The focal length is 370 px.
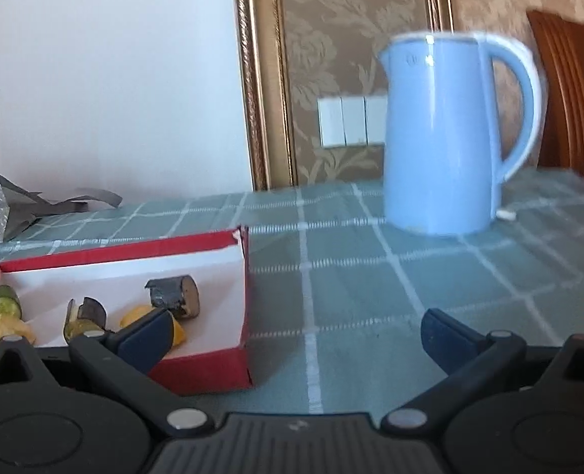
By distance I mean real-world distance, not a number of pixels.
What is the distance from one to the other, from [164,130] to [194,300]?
1.870ft

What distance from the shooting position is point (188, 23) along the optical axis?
674 mm

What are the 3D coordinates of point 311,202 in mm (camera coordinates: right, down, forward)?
(29, -52, 561)

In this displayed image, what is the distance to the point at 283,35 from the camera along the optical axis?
60.9 cm

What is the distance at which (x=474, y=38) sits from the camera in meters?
0.34

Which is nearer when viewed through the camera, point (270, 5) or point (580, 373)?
point (580, 373)

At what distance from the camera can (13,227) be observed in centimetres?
51.8

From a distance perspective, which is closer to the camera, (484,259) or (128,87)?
(484,259)

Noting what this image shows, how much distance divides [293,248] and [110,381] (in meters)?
0.36

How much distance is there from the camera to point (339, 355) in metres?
0.25

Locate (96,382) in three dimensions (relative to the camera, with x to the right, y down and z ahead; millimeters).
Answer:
(-43, 32, 70)

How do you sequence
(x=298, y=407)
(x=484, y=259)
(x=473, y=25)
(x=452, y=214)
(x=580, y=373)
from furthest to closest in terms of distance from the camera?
(x=473, y=25) > (x=452, y=214) > (x=484, y=259) > (x=298, y=407) > (x=580, y=373)

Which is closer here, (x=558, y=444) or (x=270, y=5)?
(x=558, y=444)

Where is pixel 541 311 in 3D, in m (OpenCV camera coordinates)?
(0.203, 0.063, 0.254)

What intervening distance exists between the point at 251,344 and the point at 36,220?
57.2cm

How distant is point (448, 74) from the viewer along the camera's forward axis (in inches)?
14.17

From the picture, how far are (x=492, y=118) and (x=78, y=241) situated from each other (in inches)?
22.24

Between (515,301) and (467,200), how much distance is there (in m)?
0.16

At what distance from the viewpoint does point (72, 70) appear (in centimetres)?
69.1

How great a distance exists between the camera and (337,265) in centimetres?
37.2

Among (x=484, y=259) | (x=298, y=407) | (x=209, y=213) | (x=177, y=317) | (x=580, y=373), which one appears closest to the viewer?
(x=580, y=373)

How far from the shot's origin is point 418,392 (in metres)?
0.21

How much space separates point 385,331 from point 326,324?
1.80 inches
